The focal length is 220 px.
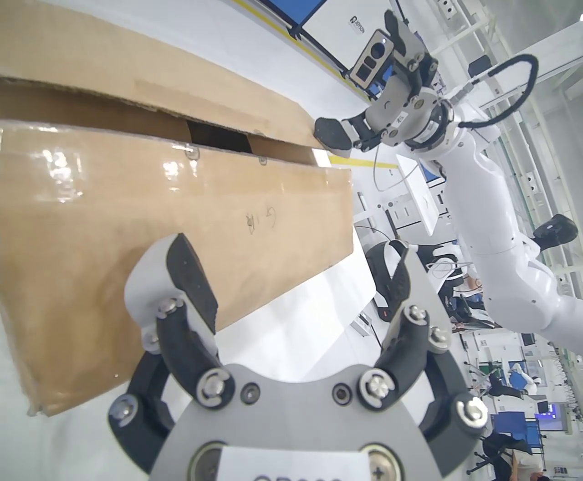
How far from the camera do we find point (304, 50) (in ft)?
7.965

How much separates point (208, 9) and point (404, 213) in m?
2.752

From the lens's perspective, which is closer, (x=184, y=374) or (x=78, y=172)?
(x=184, y=374)

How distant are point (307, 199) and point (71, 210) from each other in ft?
0.623

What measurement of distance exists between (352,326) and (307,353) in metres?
1.298

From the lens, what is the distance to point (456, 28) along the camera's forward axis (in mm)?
3950

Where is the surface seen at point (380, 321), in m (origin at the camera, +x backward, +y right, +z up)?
(-1.919, 0.750, -0.723)

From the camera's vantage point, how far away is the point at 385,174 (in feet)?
11.222

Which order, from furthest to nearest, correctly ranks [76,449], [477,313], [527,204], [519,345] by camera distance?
1. [527,204]
2. [519,345]
3. [477,313]
4. [76,449]

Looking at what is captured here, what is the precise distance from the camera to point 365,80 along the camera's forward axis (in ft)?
0.962

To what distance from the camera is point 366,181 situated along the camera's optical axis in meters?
2.782

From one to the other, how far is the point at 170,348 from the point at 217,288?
8.2cm

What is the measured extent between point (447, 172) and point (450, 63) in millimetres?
6269

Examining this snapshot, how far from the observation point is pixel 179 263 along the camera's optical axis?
0.090 m

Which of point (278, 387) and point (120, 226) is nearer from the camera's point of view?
point (278, 387)

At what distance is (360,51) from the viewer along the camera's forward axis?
2944 millimetres

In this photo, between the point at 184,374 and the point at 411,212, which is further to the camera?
the point at 411,212

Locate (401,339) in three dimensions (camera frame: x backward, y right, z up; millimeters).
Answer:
(-76, 38, -35)

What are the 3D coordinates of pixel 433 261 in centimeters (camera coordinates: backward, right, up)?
(-181.1, 116.4, -17.4)

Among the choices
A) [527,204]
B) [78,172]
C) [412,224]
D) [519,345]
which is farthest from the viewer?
[527,204]

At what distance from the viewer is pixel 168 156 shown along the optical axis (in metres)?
0.117

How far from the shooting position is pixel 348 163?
2.506 metres

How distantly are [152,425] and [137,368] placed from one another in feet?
0.071
